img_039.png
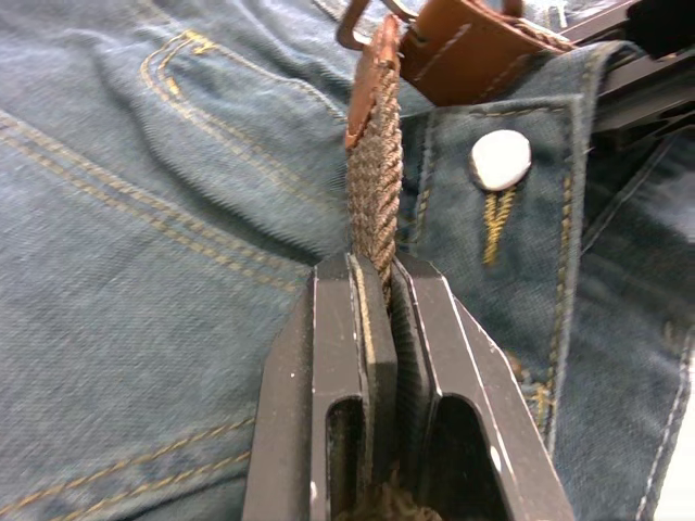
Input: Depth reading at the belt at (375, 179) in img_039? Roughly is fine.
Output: approx. 10 cm
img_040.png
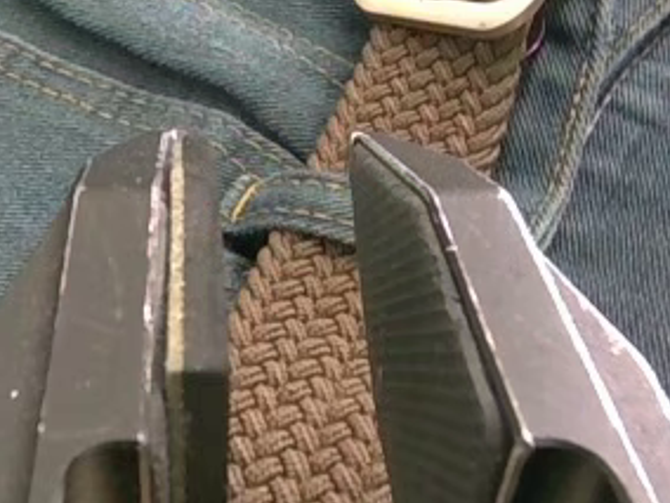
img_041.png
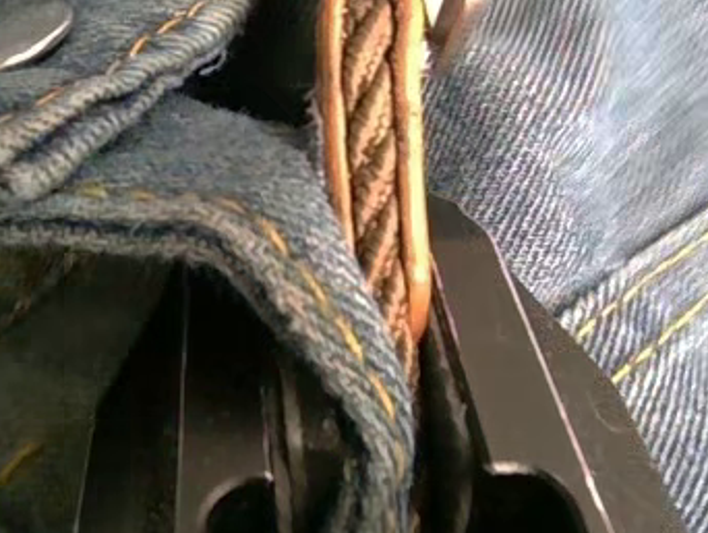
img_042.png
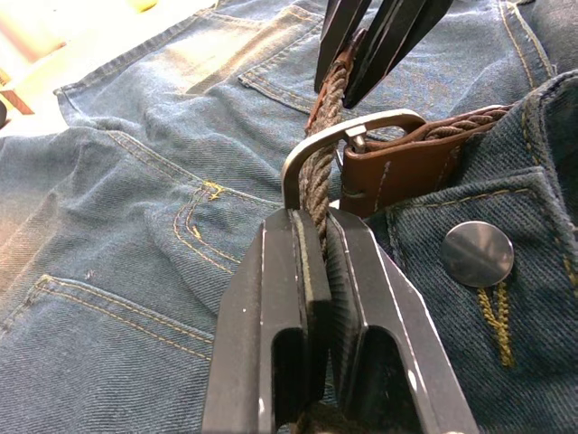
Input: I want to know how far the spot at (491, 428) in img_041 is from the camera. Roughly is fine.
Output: approx. 6 cm
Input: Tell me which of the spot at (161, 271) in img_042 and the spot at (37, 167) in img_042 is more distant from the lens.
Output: the spot at (37, 167) in img_042
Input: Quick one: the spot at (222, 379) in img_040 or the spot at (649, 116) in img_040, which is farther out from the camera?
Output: the spot at (649, 116) in img_040
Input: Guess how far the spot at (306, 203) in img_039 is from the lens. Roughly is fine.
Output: approx. 14 cm
